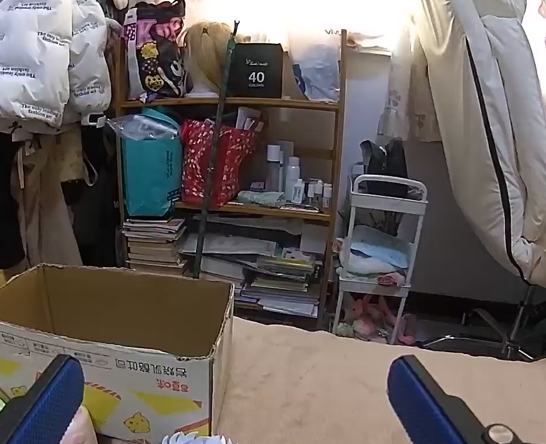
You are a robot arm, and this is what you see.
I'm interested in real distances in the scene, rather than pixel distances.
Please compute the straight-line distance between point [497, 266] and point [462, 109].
Just about 0.833 m.
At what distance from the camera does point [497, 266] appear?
Close to 1.234 m.
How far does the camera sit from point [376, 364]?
It's roughly 0.421 m from the lens.
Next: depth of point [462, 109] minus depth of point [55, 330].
It's 0.302 m farther away.
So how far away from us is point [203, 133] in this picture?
Its depth is about 1.008 m.
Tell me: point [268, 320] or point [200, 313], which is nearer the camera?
Pretty sure it's point [200, 313].
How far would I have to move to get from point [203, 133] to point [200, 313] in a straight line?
It's about 0.737 m.
